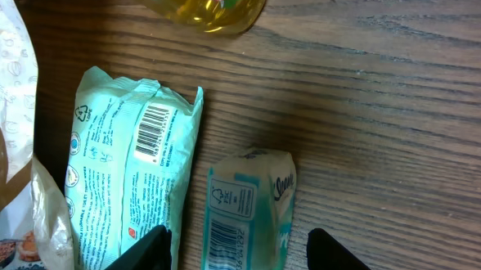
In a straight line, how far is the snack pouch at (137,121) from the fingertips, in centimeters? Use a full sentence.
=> The snack pouch at (137,121) sits 8.1 centimetres from the gripper's fingertips.
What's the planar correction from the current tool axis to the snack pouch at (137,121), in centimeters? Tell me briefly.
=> It's 5.5 centimetres to the left and 2.6 centimetres up.
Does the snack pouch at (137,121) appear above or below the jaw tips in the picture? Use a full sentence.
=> In the picture, the snack pouch at (137,121) is above the jaw tips.
